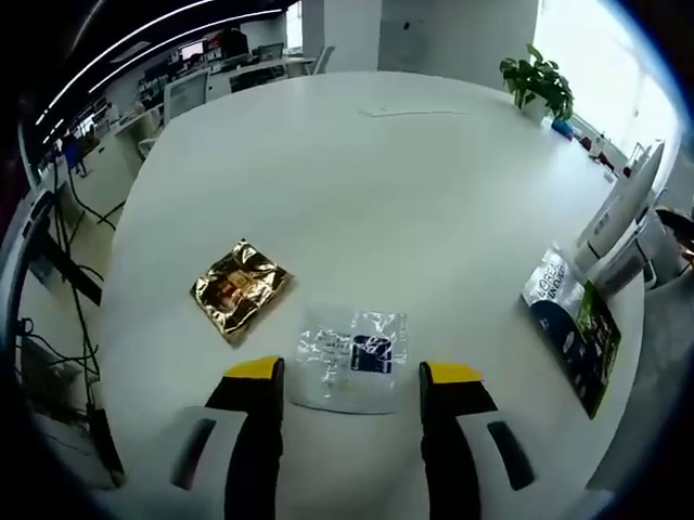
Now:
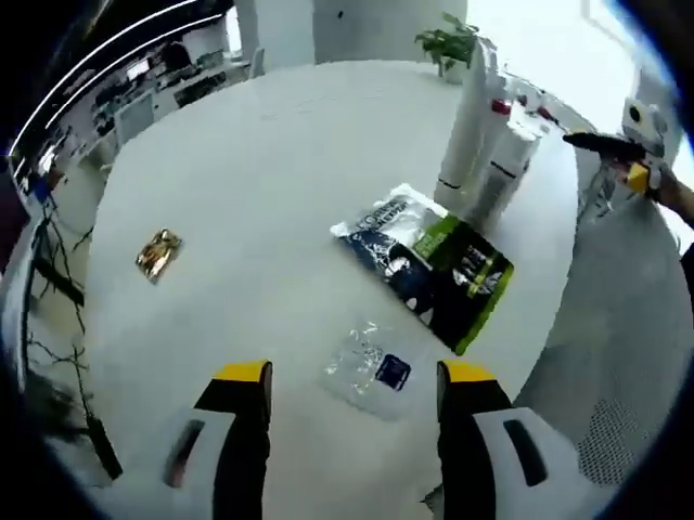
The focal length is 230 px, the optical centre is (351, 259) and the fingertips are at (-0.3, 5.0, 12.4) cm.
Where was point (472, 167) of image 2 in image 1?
[617, 242]
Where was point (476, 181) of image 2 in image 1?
[617, 256]
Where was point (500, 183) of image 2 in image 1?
[637, 265]
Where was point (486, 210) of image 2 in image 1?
[618, 284]
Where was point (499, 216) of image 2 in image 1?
[621, 288]
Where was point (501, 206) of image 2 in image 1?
[628, 282]
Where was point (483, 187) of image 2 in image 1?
[622, 264]
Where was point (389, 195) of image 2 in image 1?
[548, 255]
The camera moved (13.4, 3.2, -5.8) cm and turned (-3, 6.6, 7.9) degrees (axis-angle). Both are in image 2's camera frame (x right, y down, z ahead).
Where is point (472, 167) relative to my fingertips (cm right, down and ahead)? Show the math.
In image 1: (617, 242)
Lens distortion: too large to triangulate
Depth ≈ 19.5 cm
Right of the camera ≈ 12.2 cm
Down from the camera ≈ -9.3 cm
From the fingertips = (right, down, depth) - fingertips = (12.2, -9.3, 19.5) - (-0.3, 5.0, 12.4) = (12.5, -14.3, 7.1) cm
If I closed now, would that point be between the fingertips? no
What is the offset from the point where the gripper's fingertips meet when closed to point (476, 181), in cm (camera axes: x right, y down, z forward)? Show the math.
In image 1: (617, 256)
Lens distortion: too large to triangulate
Depth ≈ 20.5 cm
Right of the camera ≈ 13.1 cm
Down from the camera ≈ -8.2 cm
From the fingertips = (right, down, depth) - fingertips = (13.1, -8.2, 20.5) - (-0.3, 5.0, 12.4) = (13.4, -13.2, 8.1) cm
If I closed now, would that point be between the fingertips? no
